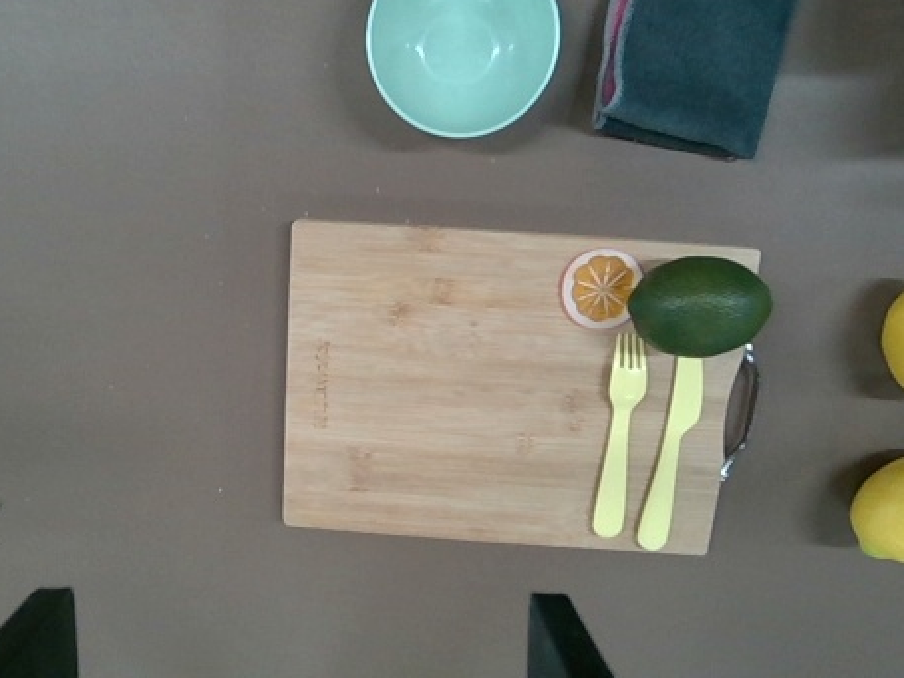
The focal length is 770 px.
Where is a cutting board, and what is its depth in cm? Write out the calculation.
Pixel: (450, 412)
Opposite edges: (506, 542), (527, 233)
Size in the image = sqrt((527 - 506)^2 + (542 - 233)^2) = 310 px
Actual size ≈ 23.8 cm
Depth = focal length * actual size / size in the image = 770 * 23.8 / 310 = 59.1 cm
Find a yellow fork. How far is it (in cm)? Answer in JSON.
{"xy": [626, 386], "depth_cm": 55.1}
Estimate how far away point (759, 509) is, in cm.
58.9
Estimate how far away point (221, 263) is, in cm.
57.1
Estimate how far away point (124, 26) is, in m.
0.536
